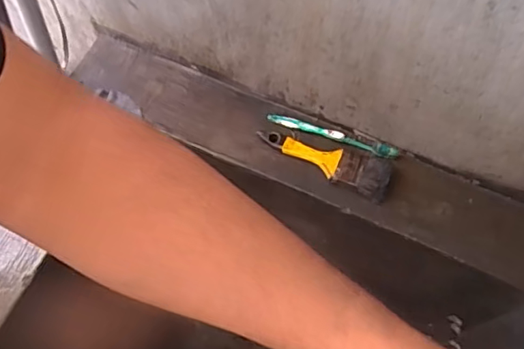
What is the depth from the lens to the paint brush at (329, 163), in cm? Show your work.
Edges: (257, 135), (390, 182)
Physical size across the view ≈ 18.8 cm
Size in the image = sqrt((390 - 257)^2 + (182 - 135)^2) = 141 px
Focal length ≈ 530 px
Depth = focal length * physical size / size in the image = 530 * 18.8 / 141 = 70.7 cm
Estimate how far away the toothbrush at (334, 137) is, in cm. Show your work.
Edges: (267, 116), (399, 155)
Physical size across the view ≈ 18.7 cm
Size in the image = sqrt((399 - 267)^2 + (155 - 116)^2) = 138 px
Depth = focal length * physical size / size in the image = 530 * 18.7 / 138 = 71.8 cm
